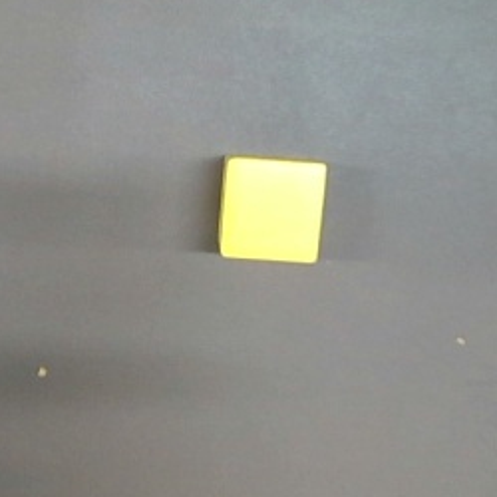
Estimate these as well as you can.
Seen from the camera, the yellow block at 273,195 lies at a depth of 37.4 centimetres.
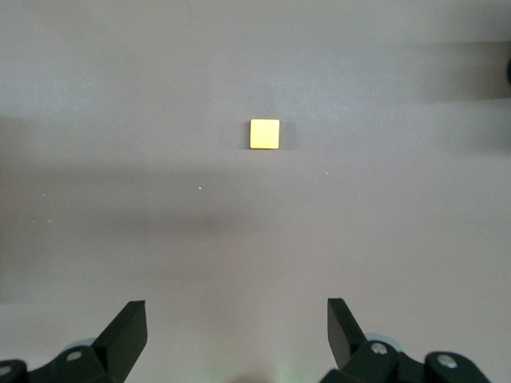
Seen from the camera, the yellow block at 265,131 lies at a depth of 53.3 centimetres.
